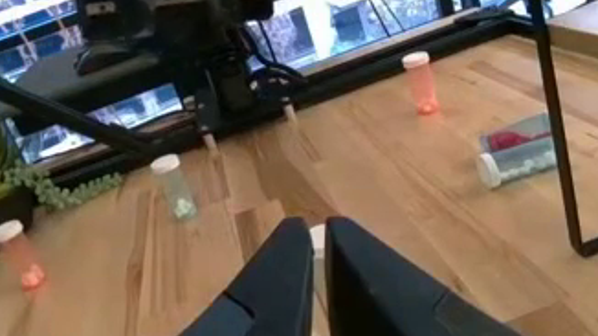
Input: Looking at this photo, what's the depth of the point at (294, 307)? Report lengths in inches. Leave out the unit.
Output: 2.8
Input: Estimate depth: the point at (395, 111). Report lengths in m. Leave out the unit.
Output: 0.666
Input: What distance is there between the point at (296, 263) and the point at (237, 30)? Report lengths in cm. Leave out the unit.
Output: 67.8
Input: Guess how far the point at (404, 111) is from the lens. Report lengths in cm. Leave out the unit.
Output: 65.8
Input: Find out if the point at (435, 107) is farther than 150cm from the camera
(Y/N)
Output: N
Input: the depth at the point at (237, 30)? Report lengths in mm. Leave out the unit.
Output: 733
